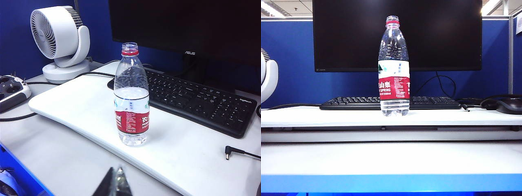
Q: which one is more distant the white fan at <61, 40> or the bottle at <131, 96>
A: the white fan
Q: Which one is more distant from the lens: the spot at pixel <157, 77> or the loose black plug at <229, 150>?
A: the spot at pixel <157, 77>
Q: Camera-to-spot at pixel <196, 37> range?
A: 50.9 centimeters
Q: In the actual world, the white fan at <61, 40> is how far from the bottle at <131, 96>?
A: 49.9 centimeters
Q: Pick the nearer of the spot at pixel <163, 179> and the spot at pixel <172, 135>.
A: the spot at pixel <163, 179>
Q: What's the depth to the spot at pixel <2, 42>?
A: 73.9 centimeters
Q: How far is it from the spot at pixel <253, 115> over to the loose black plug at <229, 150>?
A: 18.7 centimeters
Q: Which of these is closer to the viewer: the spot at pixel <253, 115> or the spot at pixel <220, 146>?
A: the spot at pixel <220, 146>
